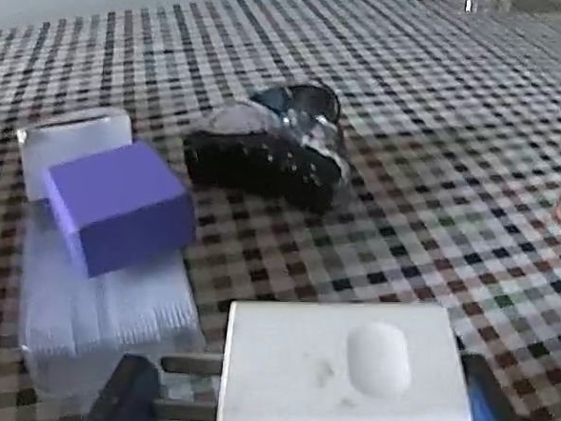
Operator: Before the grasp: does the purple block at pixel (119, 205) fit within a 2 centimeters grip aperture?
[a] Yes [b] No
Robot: [b]
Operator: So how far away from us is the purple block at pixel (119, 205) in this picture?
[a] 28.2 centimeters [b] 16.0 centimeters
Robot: [b]
